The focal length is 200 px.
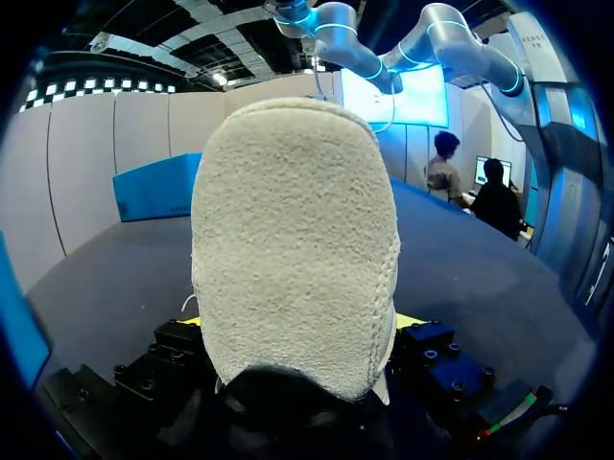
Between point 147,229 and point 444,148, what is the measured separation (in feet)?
7.289

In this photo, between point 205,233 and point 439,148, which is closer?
point 205,233

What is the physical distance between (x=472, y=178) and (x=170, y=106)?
3.922m

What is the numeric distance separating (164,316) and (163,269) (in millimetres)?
90

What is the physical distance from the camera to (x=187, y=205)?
403 millimetres

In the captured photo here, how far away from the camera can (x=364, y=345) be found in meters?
0.050

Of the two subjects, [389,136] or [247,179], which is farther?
[389,136]

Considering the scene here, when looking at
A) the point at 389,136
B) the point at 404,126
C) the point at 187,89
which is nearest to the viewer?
the point at 404,126

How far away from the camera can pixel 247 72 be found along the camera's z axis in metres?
3.859

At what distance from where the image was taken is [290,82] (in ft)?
6.454

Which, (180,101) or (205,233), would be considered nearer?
(205,233)

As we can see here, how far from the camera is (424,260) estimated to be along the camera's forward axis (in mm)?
206

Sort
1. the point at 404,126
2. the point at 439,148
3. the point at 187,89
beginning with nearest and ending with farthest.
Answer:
the point at 439,148, the point at 404,126, the point at 187,89

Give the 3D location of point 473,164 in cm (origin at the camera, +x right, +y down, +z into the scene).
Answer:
(212.7, -89.1, 179.7)

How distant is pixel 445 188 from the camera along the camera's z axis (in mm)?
1512

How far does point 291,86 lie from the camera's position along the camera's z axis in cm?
198.8

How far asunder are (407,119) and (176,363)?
2.069 m

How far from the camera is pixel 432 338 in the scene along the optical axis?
0.190 ft

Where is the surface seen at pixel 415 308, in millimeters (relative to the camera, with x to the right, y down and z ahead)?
(90, 60, 141)

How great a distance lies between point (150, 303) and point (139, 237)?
245mm

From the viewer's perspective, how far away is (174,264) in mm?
214

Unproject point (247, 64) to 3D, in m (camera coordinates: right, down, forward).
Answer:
(-1.454, -4.301, 3.632)

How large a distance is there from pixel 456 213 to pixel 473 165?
7.983 ft
